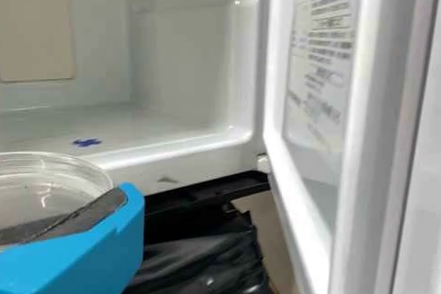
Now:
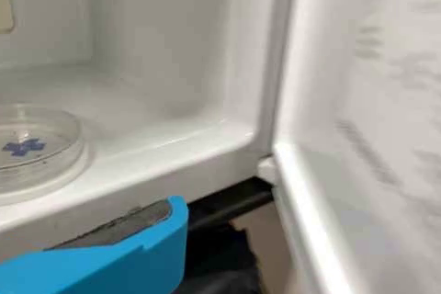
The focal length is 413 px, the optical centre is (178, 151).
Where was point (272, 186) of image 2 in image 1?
[267, 175]
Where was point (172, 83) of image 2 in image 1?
[192, 107]
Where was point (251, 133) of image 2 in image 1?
[249, 133]
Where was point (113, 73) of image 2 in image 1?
[148, 108]
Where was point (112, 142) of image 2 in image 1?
[147, 141]
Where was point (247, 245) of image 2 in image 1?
[251, 221]
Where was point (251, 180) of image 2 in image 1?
[252, 173]
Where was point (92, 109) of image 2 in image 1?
[132, 126]
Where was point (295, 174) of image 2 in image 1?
[274, 148]
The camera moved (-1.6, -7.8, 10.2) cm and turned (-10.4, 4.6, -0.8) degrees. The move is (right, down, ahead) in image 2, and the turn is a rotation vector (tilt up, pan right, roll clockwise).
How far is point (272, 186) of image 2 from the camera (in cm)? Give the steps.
Same point in image 1: (267, 175)
Lens distortion: small
Without the rotation = (267, 175) rotated by (10.4, -4.6, 0.8) degrees = (233, 101)
Parallax in y = 101 - 186 = -85 px
Pixels from centre = 101 - 151 = -50 px
Depth = (focal length · move down - pixels from centre · move ahead) / parallax = (413 · (-7.8) - (-50) · 10.2) / (-85) = (-3221.4 - (-510)) / (-85) = -2711.4 / (-85) = 31.9 cm
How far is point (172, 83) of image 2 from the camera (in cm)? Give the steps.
Same point in image 1: (192, 107)
Lens distortion: small
Without the rotation = (192, 107) rotated by (10.4, -4.6, 0.8) degrees = (160, 29)
Parallax in y = 29 - 83 = -54 px
Pixels from centre = 29 - 151 = -122 px
Depth = (focal length · move down - pixels from centre · move ahead) / parallax = (413 · (-7.8) - (-122) · 10.2) / (-54) = (-3221.4 - (-1244.4)) / (-54) = -1977 / (-54) = 36.6 cm
